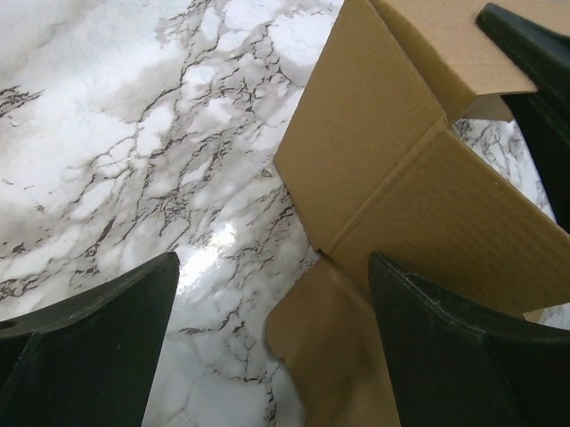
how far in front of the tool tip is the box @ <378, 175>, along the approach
roughly 0.4 in
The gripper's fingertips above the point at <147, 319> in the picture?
yes
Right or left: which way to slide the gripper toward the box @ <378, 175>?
right
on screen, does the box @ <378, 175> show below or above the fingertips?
above
